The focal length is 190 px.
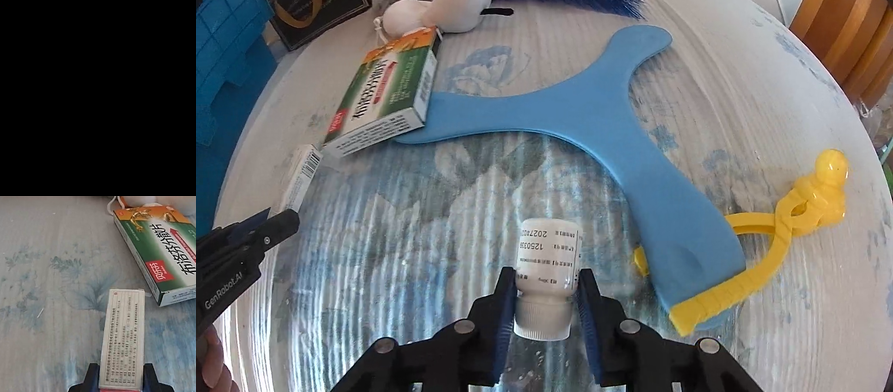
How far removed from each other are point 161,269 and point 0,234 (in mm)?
240

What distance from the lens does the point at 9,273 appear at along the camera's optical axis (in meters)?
0.21

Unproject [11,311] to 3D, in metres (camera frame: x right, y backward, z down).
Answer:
(-0.088, -0.181, 0.016)

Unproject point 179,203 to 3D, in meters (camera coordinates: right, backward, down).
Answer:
(0.108, -0.232, -0.131)

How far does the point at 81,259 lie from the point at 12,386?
14.6cm

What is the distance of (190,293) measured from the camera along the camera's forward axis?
0.493 feet

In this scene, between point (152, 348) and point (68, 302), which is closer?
point (152, 348)

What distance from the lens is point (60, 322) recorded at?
0.559 feet

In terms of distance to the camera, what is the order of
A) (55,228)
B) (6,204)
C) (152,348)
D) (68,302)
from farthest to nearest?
(6,204) > (55,228) > (68,302) > (152,348)

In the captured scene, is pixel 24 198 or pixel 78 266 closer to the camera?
pixel 78 266

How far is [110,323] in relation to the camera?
12.7cm

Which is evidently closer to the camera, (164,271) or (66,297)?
(164,271)

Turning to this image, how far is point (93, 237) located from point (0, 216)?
19.5 cm

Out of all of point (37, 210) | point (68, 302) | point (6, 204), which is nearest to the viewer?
point (68, 302)

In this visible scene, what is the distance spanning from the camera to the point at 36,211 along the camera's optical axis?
0.930 feet

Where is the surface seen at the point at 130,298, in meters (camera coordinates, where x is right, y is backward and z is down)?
(0.024, -0.137, 0.003)

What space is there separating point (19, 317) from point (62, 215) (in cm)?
16.8

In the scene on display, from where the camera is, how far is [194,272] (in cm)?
15.1

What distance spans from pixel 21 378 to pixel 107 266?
0.14 meters

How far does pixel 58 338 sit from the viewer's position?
0.16 meters

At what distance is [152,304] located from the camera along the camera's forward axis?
174 millimetres

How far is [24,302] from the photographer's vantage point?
186 mm

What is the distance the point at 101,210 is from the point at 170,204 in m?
0.10
